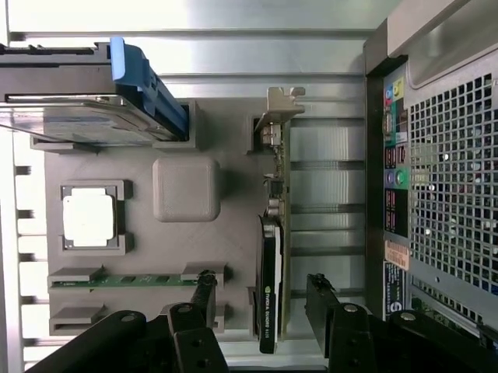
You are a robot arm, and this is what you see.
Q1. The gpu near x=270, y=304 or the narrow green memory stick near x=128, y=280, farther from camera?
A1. the narrow green memory stick

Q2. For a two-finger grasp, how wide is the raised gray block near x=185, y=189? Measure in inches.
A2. 1.2in

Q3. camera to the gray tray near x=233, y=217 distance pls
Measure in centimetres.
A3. 27.5cm

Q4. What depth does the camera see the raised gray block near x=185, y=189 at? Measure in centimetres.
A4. 13.4cm

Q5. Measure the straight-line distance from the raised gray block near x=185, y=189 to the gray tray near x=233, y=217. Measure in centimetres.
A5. 14.4cm

